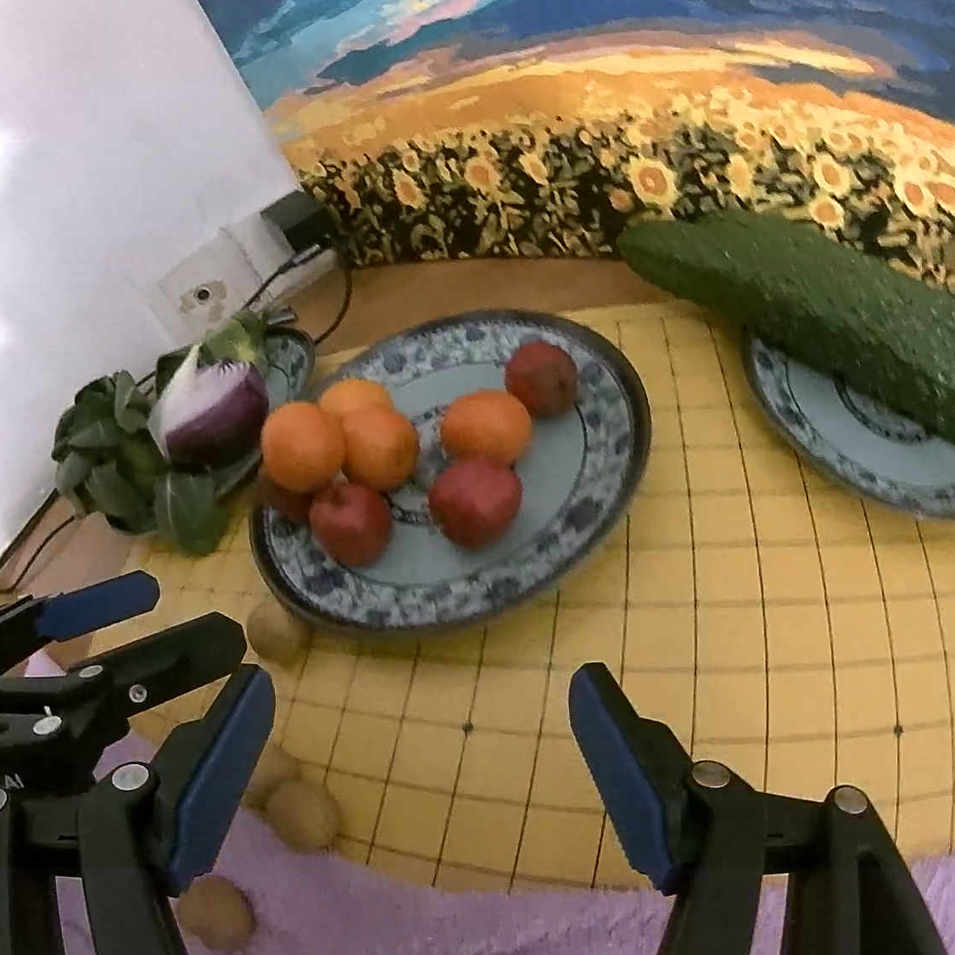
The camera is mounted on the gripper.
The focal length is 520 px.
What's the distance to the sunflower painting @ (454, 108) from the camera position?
The sunflower painting @ (454, 108) is at a depth of 239 mm.
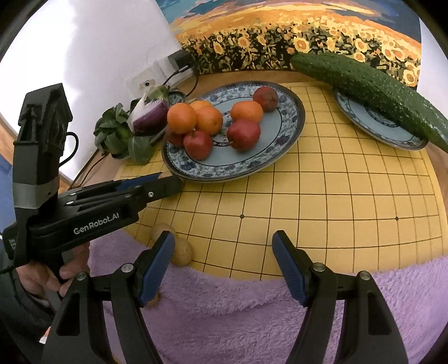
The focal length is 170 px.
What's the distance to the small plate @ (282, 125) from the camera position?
The small plate @ (282, 125) is at a depth of 169 mm.
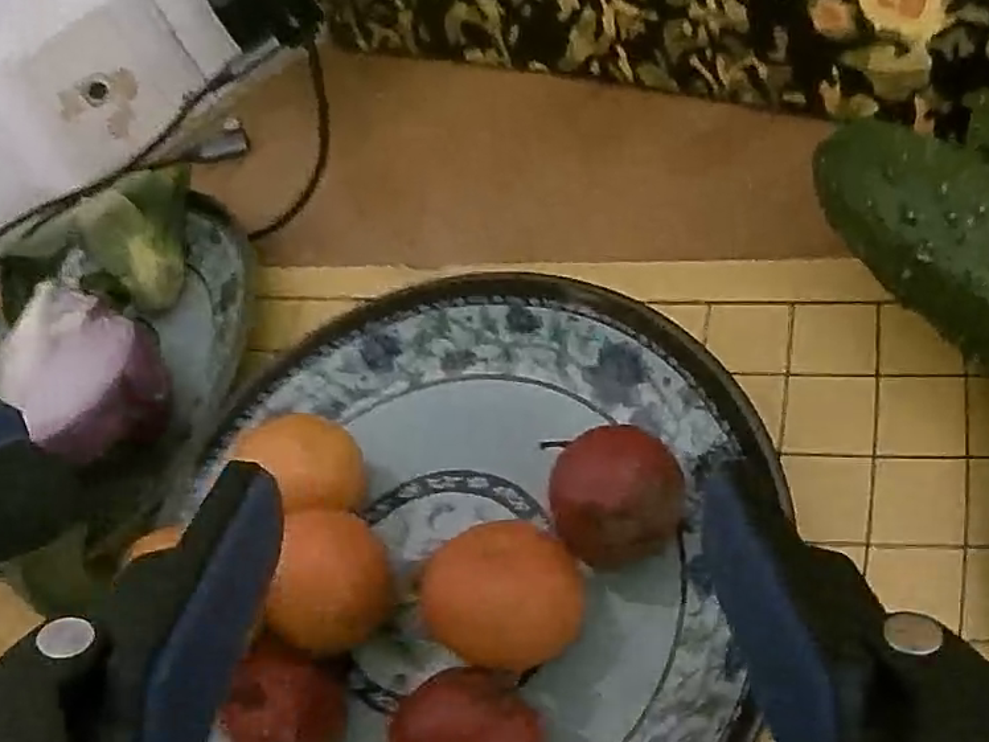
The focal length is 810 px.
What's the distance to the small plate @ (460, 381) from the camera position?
The small plate @ (460, 381) is at a depth of 228 mm.
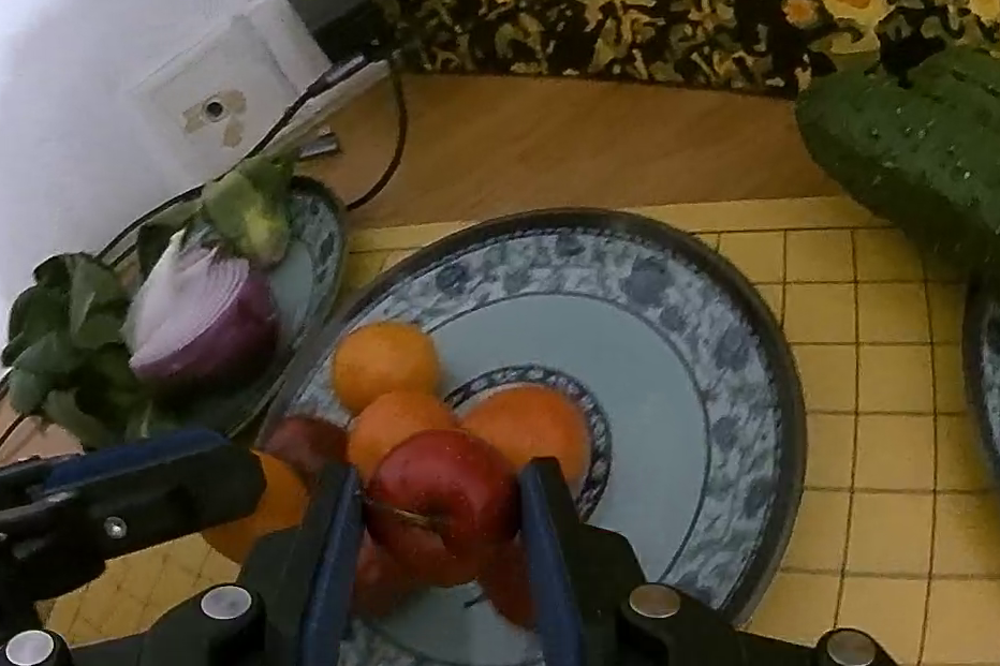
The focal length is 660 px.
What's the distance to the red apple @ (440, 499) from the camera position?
The red apple @ (440, 499) is at a depth of 112 mm.
